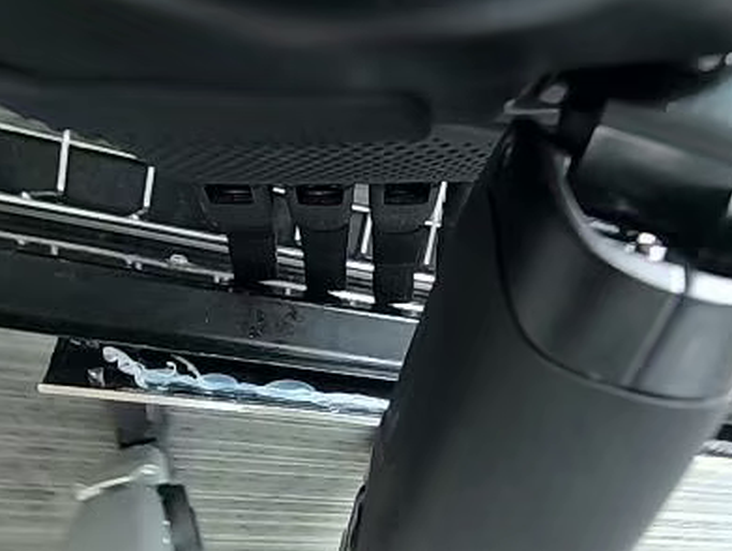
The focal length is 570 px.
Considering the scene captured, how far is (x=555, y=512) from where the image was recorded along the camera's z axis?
0.213 feet

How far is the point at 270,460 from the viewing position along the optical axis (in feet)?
2.426

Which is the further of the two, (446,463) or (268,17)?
(446,463)

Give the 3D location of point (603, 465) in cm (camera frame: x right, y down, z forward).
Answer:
(2.6, 2.1, 6.1)

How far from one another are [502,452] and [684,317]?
0.024 meters

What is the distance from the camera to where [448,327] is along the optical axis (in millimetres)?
66

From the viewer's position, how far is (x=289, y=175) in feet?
0.323

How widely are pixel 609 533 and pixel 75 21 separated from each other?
0.077m

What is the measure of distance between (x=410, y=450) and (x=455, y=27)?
0.050 meters

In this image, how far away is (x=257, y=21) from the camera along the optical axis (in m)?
0.048

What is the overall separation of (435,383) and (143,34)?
47mm

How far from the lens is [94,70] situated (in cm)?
5.5

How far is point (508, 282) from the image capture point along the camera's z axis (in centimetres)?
5.8

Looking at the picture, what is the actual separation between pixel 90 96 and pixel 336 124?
0.025 meters

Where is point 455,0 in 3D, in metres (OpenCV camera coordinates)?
(0.007, -0.022, 0.046)

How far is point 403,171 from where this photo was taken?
95mm

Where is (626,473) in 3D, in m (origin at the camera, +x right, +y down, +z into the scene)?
(0.028, 0.022, 0.061)

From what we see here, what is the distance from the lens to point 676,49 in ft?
0.161

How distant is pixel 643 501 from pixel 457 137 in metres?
0.054
